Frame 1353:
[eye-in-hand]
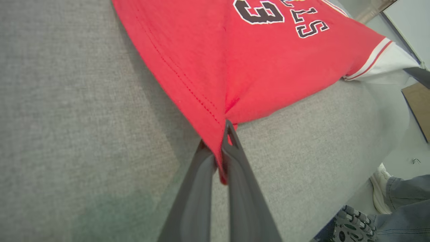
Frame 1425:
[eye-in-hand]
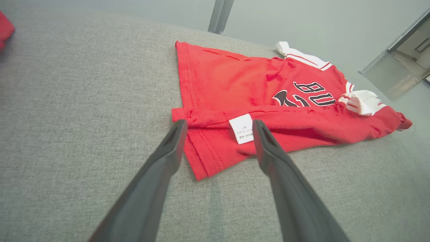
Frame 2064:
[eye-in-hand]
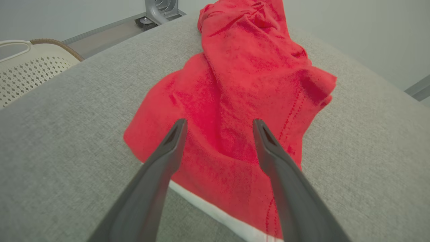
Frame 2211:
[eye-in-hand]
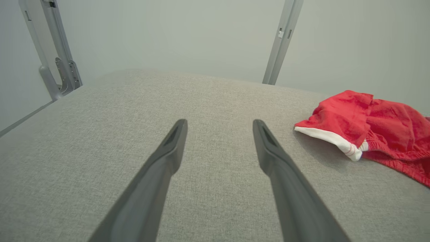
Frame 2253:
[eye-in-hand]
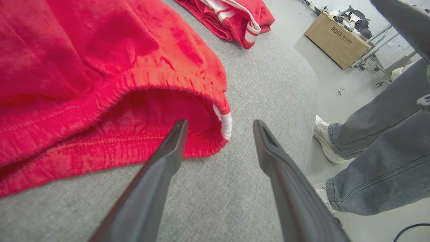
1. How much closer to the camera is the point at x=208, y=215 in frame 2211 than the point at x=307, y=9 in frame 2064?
13.7 inches.
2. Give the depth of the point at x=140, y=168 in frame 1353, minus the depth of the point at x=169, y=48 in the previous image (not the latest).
-25.6 inches.
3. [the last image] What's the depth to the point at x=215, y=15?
8.7 inches.
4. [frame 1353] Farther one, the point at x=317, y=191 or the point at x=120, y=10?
The point at x=317, y=191.
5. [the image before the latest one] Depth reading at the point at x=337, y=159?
9.9 inches.
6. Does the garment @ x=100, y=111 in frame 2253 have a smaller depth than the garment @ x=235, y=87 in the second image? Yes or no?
Yes.
